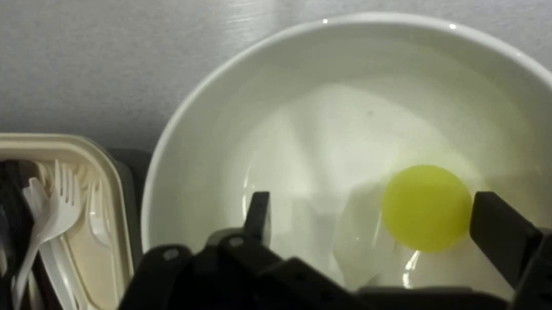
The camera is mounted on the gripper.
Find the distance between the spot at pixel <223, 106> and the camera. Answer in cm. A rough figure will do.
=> 15cm
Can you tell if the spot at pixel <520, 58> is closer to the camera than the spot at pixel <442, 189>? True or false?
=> true
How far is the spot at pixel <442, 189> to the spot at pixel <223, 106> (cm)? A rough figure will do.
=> 10cm
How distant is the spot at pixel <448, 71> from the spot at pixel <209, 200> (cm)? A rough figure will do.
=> 12cm
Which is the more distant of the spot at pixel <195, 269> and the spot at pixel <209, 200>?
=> the spot at pixel <209, 200>
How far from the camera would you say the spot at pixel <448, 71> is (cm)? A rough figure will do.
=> 14cm
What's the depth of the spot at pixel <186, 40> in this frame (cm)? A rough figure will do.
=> 21cm
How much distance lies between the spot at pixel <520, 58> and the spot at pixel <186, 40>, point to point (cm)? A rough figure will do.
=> 17cm
